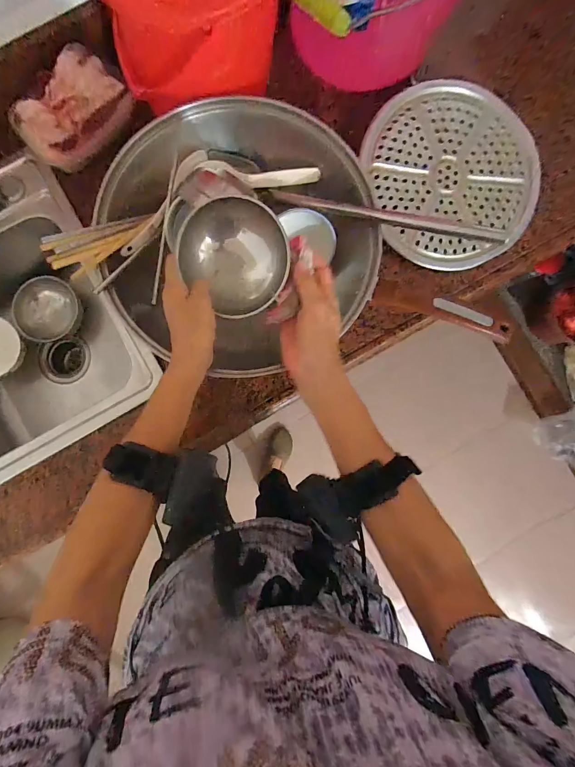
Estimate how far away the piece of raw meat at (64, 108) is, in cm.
47.3
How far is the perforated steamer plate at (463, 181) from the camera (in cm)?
50.0
